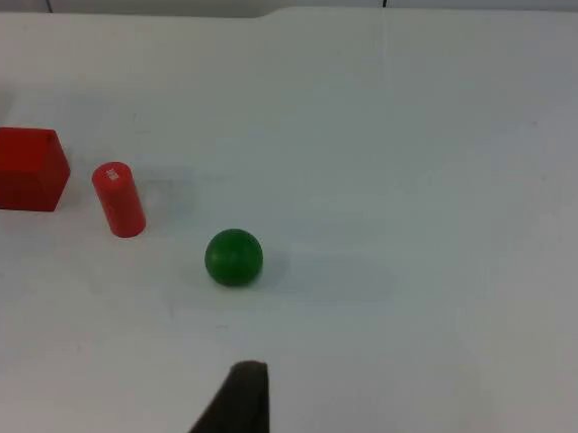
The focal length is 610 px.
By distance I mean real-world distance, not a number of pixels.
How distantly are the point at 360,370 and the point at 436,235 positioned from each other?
0.466ft

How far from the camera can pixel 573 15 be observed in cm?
72.7

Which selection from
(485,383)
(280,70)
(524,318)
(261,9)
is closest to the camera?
(485,383)

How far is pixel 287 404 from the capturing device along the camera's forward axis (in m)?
0.41

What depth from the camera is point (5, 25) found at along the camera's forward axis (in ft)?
2.32

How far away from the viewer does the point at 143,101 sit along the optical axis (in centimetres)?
62.1

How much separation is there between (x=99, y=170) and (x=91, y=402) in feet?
0.56

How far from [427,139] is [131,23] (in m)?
0.37

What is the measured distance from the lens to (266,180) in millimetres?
548

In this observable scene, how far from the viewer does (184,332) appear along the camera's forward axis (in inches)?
17.50

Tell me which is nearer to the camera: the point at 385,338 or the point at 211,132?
the point at 385,338

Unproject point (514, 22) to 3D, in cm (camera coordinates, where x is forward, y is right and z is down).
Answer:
(71.8, 25.8, -22.2)

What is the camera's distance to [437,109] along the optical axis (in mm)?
613

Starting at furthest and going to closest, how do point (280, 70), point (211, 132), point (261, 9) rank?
1. point (261, 9)
2. point (280, 70)
3. point (211, 132)

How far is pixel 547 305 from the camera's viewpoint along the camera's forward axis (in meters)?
0.46

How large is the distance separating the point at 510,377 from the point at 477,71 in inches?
14.02

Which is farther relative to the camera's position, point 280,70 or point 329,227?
point 280,70

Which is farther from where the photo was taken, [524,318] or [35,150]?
[35,150]

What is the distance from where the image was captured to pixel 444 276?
1.565 ft

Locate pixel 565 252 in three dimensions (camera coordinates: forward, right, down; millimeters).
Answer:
(492, 220, 29)

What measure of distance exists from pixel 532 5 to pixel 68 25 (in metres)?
0.54

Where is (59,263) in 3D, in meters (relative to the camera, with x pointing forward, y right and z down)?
(0.487, -0.180, 0.037)

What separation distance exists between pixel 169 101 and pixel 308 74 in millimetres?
147
